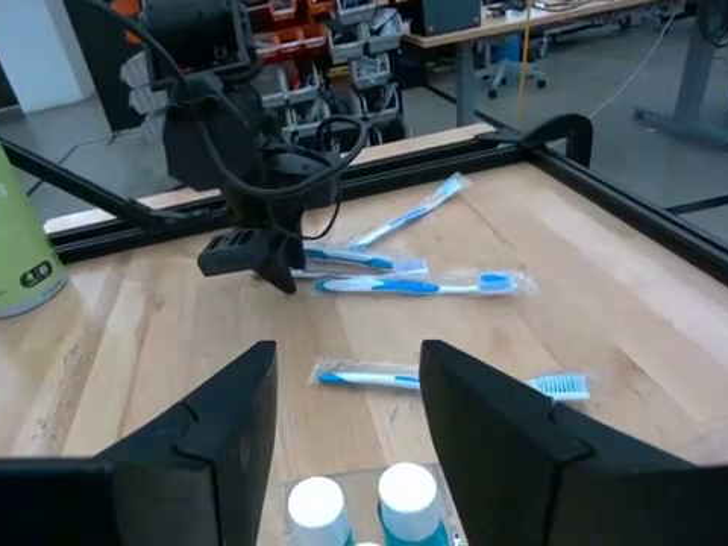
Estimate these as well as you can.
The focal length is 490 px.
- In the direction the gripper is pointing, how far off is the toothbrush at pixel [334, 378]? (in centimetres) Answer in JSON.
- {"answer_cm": 22.7}
